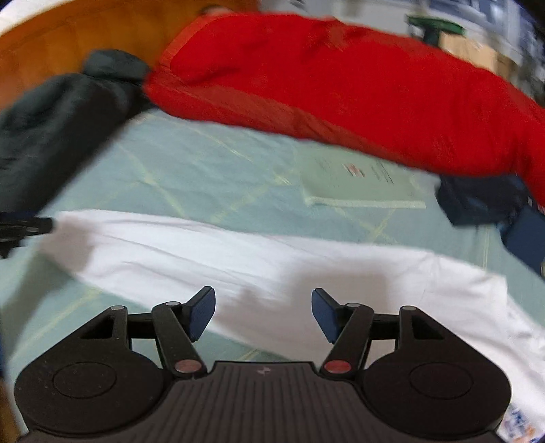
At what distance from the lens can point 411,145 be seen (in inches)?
13.98

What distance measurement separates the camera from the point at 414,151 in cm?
35.6

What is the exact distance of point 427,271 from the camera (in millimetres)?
231

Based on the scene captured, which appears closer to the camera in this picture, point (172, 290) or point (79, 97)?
point (172, 290)

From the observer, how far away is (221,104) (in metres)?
0.47

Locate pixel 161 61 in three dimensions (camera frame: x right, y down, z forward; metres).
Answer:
(-0.292, -0.493, 0.559)

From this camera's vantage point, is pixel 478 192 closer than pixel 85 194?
Yes

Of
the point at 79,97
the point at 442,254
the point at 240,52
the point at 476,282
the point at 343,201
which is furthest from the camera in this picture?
the point at 240,52

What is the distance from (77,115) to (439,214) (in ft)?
2.29

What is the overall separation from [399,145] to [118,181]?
483 millimetres

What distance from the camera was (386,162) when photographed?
399 millimetres

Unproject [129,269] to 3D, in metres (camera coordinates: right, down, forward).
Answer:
(-0.149, 0.038, 0.251)

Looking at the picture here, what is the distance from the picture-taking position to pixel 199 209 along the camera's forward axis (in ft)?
1.05

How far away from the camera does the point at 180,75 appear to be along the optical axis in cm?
54.0

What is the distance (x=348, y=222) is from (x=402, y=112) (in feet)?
0.82

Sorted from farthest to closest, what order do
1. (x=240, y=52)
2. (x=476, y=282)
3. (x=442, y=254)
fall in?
(x=240, y=52), (x=442, y=254), (x=476, y=282)

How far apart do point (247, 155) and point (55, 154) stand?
0.38m

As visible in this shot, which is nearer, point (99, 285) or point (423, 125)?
point (99, 285)

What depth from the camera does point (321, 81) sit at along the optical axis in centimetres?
41.9

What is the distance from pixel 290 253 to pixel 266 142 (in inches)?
10.41

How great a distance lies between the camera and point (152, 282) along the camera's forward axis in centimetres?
23.8

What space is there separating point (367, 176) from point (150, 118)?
581 millimetres

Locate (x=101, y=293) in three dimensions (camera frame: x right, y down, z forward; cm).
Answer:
(-17.6, 6.4, 23.0)
